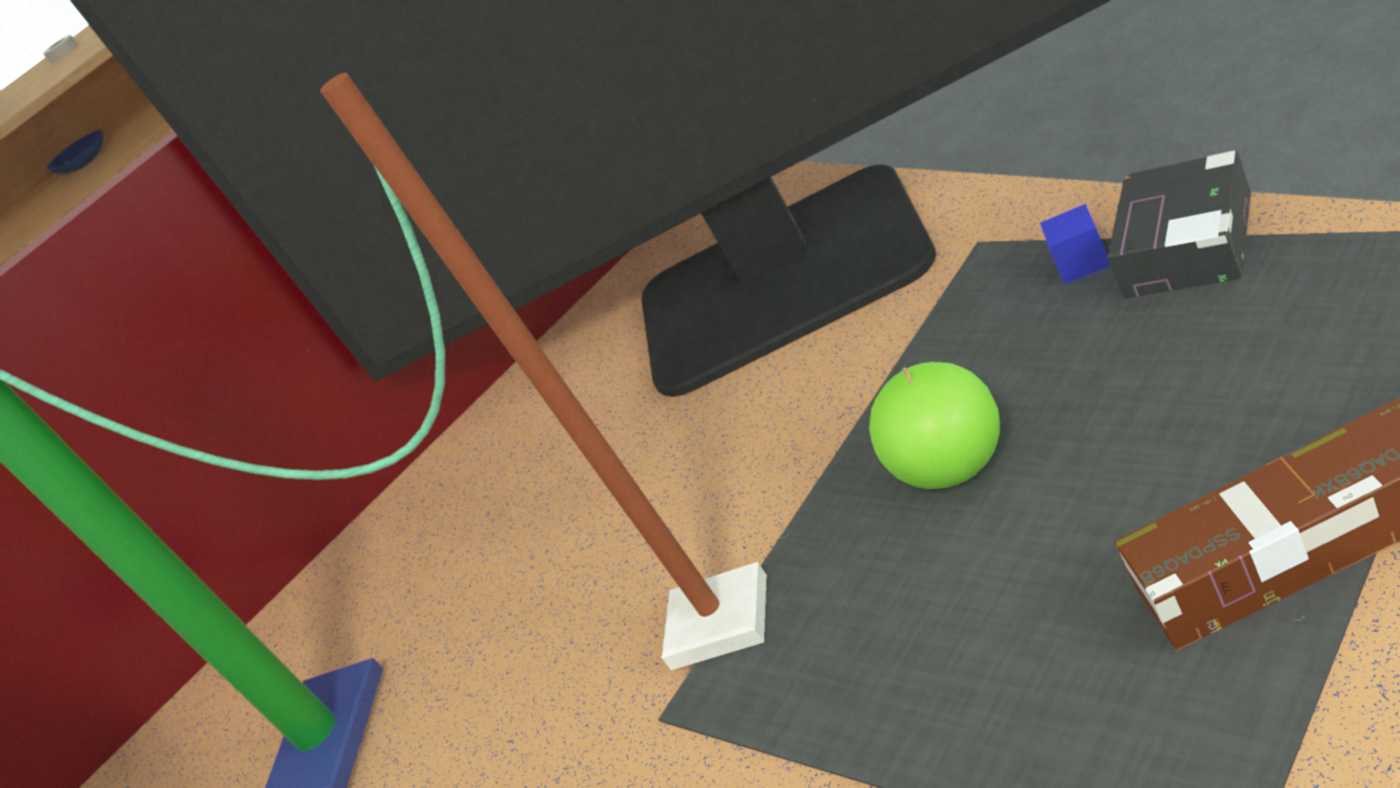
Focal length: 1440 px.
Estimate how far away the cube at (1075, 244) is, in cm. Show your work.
Actual span ≈ 4.2 cm
Edge pixels: (1062, 213), (1088, 274)
Span in the image = sqrt((1088 - 1062)^2 + (274 - 213)^2) = 66 px
Depth = focal length * actual span / span in the image = 1440 * 4.2 / 66 = 91.6 cm
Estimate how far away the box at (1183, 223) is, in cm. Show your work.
Actual span ≈ 8.0 cm
Edge pixels: (1111, 237), (1248, 212)
Span in the image = sqrt((1248 - 1111)^2 + (237 - 212)^2) = 139 px
Depth = focal length * actual span / span in the image = 1440 * 8.0 / 139 = 82.9 cm
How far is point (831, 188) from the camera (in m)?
1.116
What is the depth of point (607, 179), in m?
1.005
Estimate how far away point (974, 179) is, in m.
1.046
